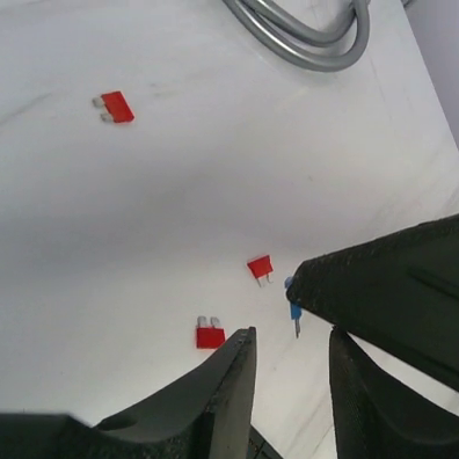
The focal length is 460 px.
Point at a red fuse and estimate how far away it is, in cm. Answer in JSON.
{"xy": [118, 113], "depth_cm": 27.1}
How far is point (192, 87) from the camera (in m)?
0.323
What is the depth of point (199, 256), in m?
0.282
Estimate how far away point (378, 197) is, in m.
0.452
